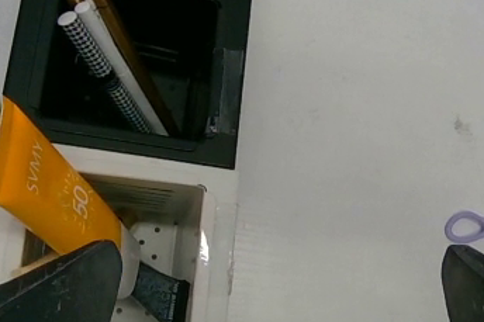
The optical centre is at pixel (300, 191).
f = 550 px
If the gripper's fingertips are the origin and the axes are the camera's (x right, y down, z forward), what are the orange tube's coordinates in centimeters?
(-9.2, -1.7, 6.0)
